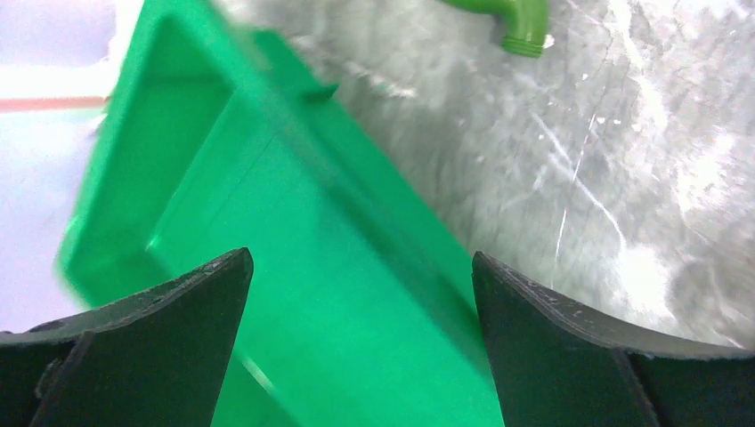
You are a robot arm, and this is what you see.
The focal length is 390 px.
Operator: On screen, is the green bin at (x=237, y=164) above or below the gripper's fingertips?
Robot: above
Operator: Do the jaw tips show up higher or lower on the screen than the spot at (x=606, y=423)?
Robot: higher
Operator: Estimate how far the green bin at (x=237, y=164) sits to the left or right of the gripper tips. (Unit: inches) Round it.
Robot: left by 3
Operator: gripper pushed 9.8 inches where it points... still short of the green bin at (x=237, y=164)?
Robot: no
